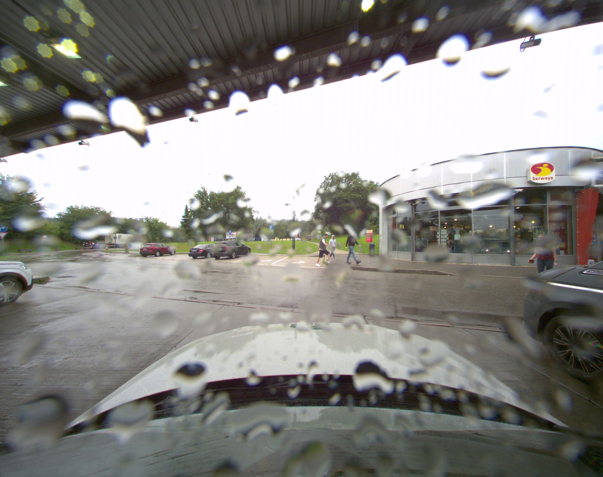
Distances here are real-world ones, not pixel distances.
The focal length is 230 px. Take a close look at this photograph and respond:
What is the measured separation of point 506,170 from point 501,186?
758 millimetres

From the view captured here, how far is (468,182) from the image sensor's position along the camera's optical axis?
11.5m

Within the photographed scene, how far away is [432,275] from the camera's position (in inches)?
355

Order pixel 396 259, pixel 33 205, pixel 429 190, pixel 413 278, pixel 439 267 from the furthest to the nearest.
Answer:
pixel 33 205
pixel 396 259
pixel 429 190
pixel 439 267
pixel 413 278

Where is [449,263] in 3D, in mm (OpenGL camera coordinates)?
(7481, -1355, -11710)

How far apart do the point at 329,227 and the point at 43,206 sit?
58.0 m

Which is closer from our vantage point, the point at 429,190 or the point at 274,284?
the point at 274,284

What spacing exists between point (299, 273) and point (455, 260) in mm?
8474

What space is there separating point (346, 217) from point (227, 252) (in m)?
34.0

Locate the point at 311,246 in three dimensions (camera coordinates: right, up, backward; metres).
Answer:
(0.64, -1.10, -26.67)

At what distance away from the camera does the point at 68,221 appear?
54.9 metres

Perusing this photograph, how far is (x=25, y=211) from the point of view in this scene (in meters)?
40.0

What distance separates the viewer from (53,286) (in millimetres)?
7858

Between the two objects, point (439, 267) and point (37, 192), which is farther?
point (37, 192)

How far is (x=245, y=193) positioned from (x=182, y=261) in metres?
39.2

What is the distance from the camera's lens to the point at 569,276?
250cm

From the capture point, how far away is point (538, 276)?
284 centimetres

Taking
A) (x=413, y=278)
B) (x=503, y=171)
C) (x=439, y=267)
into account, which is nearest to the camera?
(x=413, y=278)

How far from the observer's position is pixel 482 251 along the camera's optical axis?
11769 millimetres

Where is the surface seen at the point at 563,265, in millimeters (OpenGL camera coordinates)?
(3034, -327, -2659)

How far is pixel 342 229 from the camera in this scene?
45676mm

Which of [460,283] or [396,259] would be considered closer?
[460,283]

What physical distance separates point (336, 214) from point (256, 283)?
40.4 m
